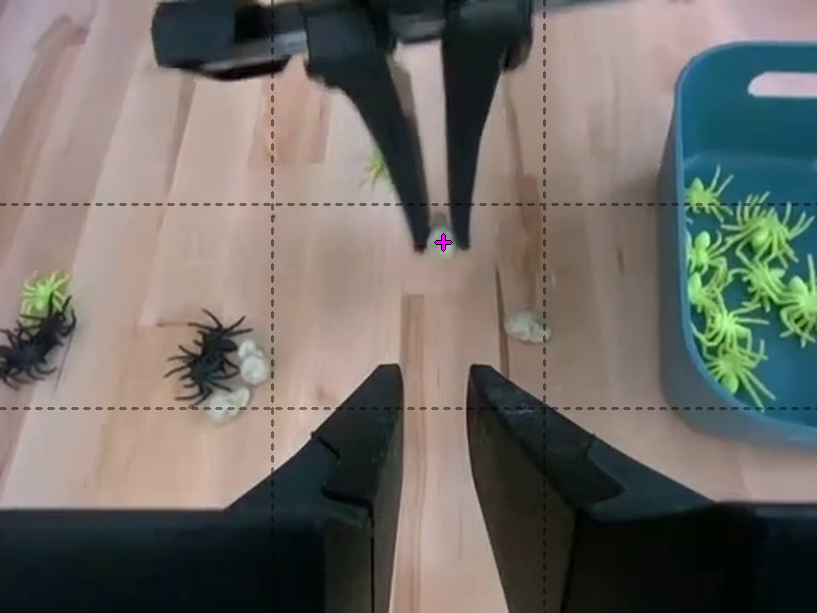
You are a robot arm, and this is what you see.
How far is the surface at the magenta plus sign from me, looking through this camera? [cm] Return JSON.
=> {"answer_cm": 23.3}
